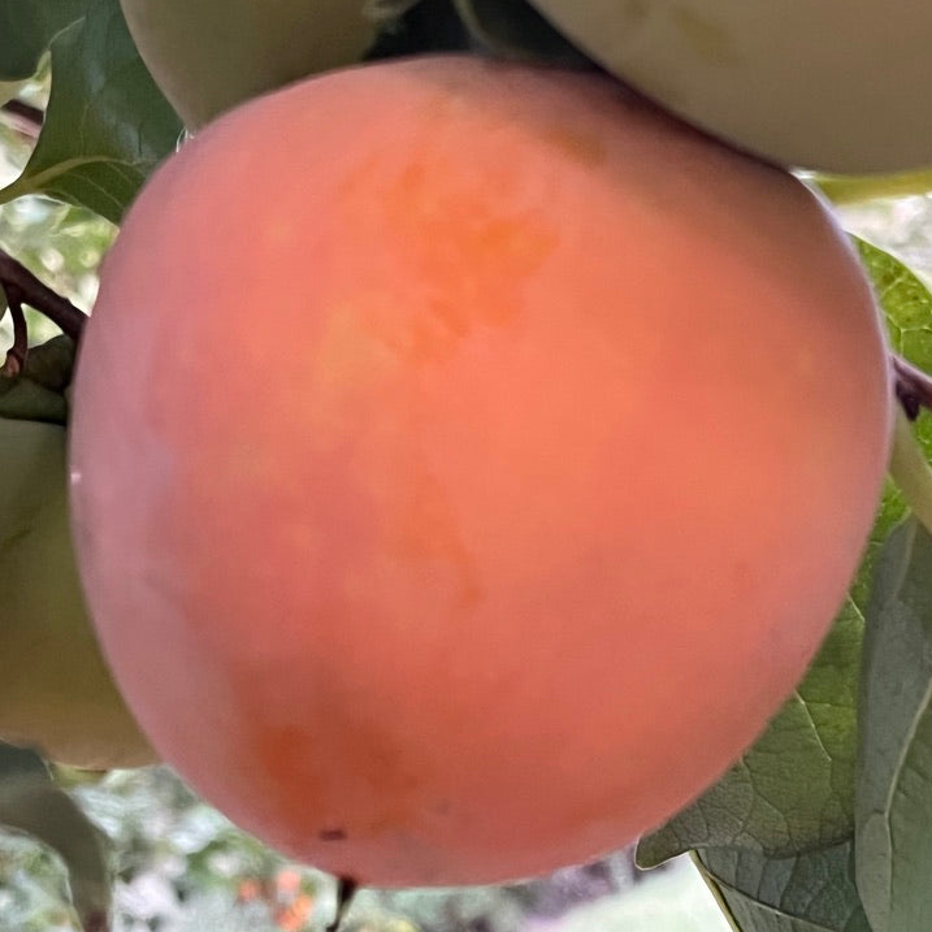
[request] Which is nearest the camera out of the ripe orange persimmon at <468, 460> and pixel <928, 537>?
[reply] ripe orange persimmon at <468, 460>
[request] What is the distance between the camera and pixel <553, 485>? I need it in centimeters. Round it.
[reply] 15
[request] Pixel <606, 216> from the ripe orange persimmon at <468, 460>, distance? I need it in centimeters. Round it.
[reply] 2
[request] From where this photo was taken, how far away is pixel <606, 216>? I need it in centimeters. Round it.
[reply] 15
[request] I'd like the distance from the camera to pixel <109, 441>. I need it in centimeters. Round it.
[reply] 15
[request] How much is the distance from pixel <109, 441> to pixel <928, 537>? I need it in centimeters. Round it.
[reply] 9
